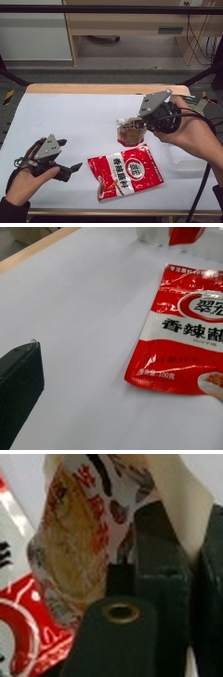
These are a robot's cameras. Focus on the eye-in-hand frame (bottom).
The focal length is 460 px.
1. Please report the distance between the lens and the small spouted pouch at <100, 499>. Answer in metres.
Approximately 0.125 metres.
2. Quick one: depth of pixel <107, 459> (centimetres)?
Around 10.9 centimetres.
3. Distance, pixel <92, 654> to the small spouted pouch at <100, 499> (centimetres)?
~6.9 centimetres
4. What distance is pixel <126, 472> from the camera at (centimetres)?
Close to 10.4 centimetres.
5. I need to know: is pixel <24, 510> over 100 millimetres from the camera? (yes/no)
yes
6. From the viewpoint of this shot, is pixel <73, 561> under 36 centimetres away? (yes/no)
yes
